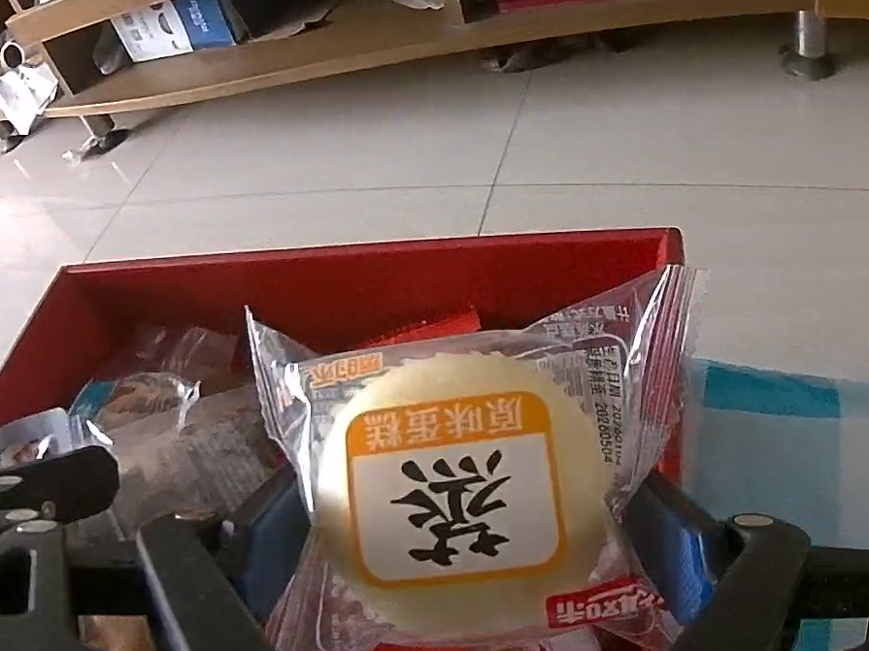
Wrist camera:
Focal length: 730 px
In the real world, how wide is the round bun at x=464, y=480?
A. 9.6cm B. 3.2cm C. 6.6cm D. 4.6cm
D.
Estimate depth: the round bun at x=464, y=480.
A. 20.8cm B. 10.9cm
B.
